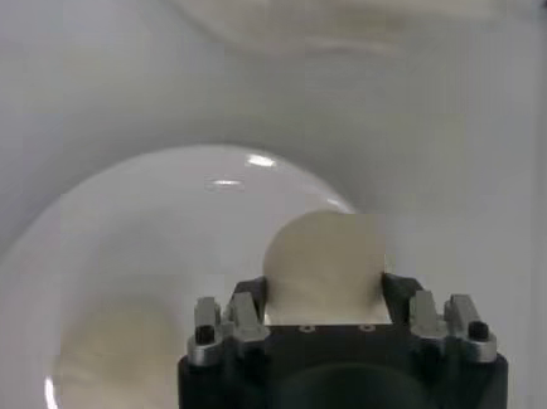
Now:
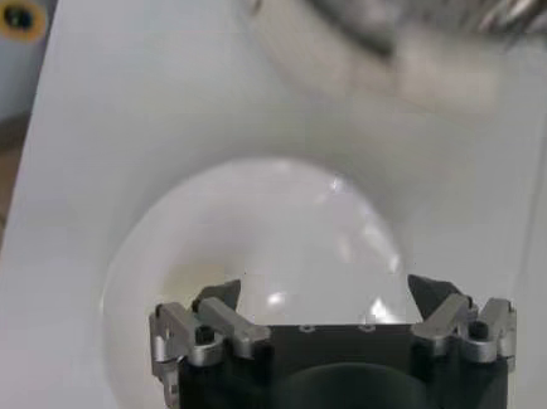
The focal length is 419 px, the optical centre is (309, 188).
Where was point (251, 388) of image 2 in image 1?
on the gripper
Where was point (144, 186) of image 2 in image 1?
[12, 205]
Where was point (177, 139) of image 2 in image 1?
[53, 133]
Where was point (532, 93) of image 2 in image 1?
[521, 33]
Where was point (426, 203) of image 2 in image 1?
[407, 182]
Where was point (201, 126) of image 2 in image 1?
[87, 113]
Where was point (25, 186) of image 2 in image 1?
out of view
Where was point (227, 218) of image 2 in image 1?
[138, 234]
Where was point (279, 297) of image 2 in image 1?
hidden
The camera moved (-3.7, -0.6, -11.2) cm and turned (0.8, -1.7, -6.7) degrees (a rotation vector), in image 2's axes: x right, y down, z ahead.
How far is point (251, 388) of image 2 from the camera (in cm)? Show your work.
Match in image 1: it moves with the camera, so can't triangulate
Estimated depth ≈ 13.5 cm
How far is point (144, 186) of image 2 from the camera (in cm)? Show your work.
Match in image 1: (12, 205)
Lens distortion: small
With the camera's turn undone = (12, 205) rotated by (-0.8, 1.7, 6.7) degrees = (30, 177)
Shift in x = 30 - 144 = -114 px
Pixels from centre = 30 - 309 = -279 px
Depth = (focal length · move right - pixels from centre · move ahead) / shift = (419 · (-3.7) - (-279) · (-11.2)) / (-114) = (-1550.3 - 3124.8) / (-114) = -4675.1 / (-114) = 41.0 cm
